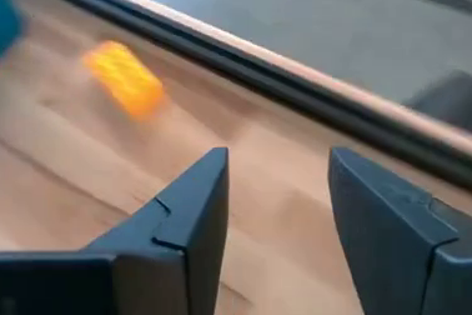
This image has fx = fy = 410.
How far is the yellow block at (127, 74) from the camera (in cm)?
31.7
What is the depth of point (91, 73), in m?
0.350
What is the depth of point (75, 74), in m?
0.351
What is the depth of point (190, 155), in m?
0.297
